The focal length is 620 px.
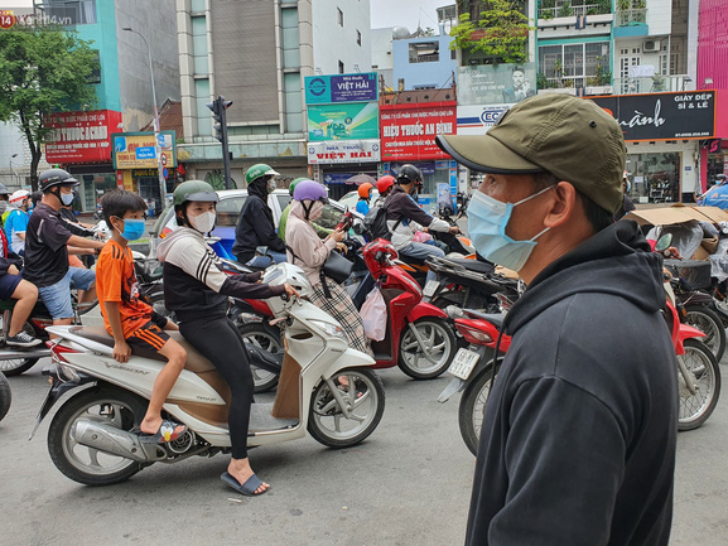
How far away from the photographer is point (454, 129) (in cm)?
2814

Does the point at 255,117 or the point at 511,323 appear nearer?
the point at 511,323

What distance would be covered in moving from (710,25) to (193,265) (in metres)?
31.2

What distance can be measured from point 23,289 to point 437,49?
119 ft

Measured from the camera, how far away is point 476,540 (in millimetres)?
1154

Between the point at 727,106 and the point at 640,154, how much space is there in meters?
3.92

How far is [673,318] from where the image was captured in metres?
4.15

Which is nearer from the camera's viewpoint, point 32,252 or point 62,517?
point 62,517

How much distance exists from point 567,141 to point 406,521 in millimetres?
2711

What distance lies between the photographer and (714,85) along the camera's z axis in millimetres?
27282

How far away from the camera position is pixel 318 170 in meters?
30.3

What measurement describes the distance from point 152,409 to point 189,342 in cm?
44

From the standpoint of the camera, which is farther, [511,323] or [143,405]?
[143,405]

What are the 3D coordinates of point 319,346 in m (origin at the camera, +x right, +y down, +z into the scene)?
(-0.29, 0.48, 4.05)

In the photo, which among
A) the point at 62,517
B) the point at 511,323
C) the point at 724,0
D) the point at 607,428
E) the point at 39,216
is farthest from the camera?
the point at 724,0

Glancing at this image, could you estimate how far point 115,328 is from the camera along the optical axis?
3656 mm

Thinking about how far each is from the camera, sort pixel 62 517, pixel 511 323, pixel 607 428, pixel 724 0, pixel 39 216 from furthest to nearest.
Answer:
1. pixel 724 0
2. pixel 39 216
3. pixel 62 517
4. pixel 511 323
5. pixel 607 428

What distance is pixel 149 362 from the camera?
374cm

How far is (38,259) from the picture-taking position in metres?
6.04

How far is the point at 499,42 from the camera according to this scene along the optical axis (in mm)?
28623

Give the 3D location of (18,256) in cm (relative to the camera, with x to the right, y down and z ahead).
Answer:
(-388, -18, 706)

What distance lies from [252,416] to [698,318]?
4.34 meters

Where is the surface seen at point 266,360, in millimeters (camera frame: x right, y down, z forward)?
(-771, 692, 4968)
